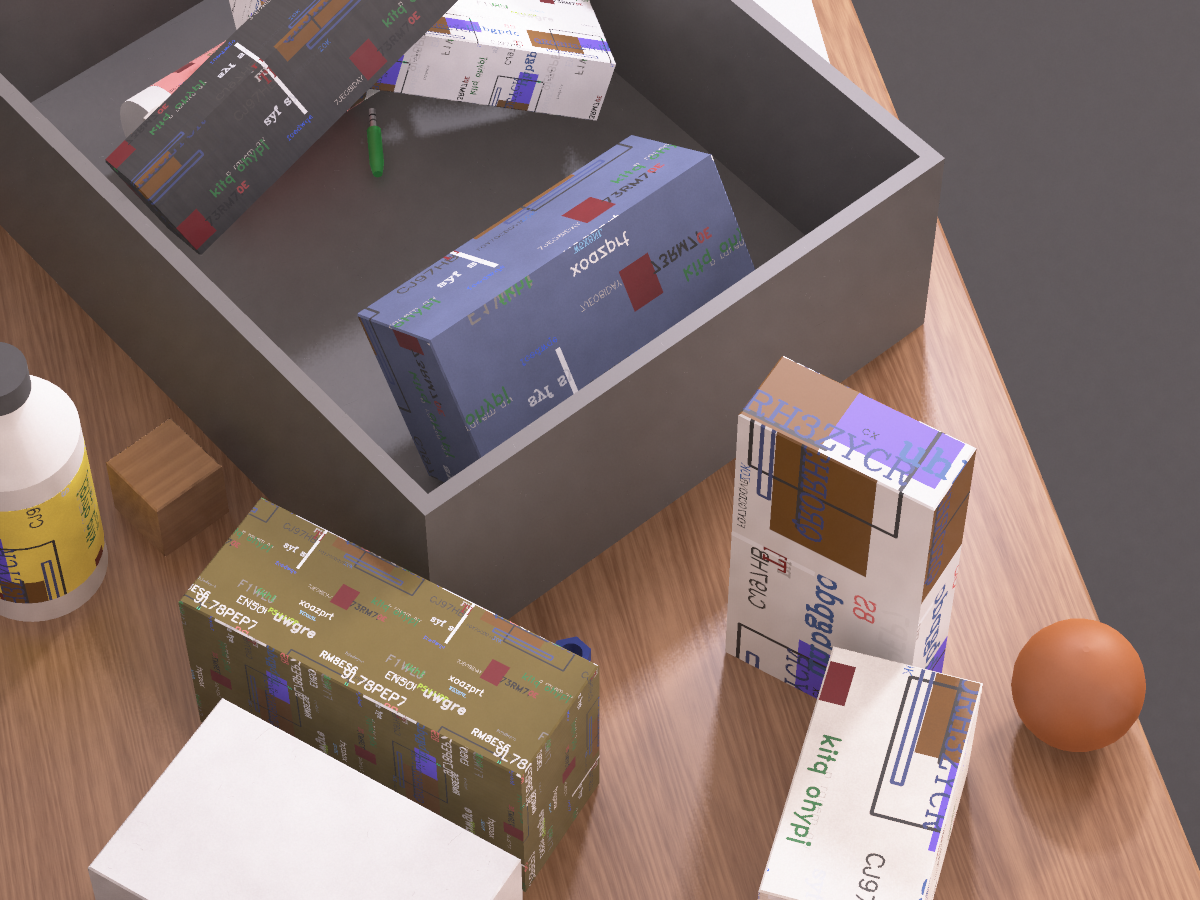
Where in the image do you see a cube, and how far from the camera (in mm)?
(167,487), 1495 mm

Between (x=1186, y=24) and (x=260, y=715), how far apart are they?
1.634 metres

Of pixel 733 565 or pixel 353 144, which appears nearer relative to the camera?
pixel 733 565

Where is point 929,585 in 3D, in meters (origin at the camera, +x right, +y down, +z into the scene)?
(0.135, 0.056, 1.369)

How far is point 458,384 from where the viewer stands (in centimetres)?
146.1

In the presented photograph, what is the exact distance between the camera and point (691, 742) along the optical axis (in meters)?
1.460

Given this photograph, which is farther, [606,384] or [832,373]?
[832,373]

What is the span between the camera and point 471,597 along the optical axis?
4.788 ft

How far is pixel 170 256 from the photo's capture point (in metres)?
1.466

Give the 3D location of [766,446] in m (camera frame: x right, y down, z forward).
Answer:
(0.067, -0.001, 1.349)

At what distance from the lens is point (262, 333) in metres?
1.441

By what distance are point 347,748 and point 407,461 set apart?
18.5cm

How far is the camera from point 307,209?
1.634 m

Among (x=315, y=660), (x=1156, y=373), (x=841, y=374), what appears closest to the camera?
(x=315, y=660)

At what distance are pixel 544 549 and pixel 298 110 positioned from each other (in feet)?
0.753

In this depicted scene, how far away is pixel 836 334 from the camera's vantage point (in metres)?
1.539

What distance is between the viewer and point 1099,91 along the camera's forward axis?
2.806m

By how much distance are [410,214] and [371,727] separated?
0.343 metres

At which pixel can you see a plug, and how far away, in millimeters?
[375, 145], 1649 millimeters
